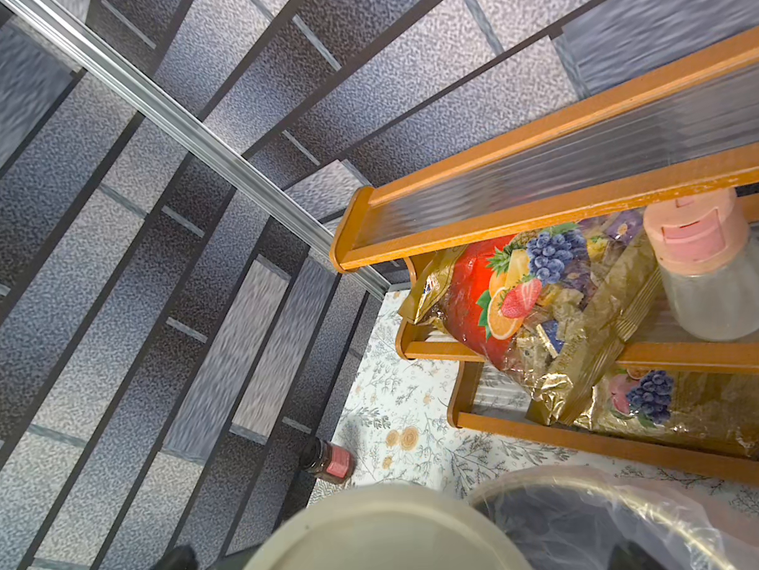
If I flick the jar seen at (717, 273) sideways toward whichever left-or-right border of the image is closest, does it go left or right? Return JSON.
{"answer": "right"}

If I nudge the jar horizontally to decrease its separation from the gripper, does it move left or right? Return JSON.
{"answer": "left"}

Pushing the snack bag seen at (544, 297) from its right side in the image, would it travel toward the edge or the middle of the photo? Return JSON.
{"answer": "the middle"}

Is it false that the snack bag seen at (544, 297) sits left of the photo's centre? Return JSON.
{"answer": "yes"}

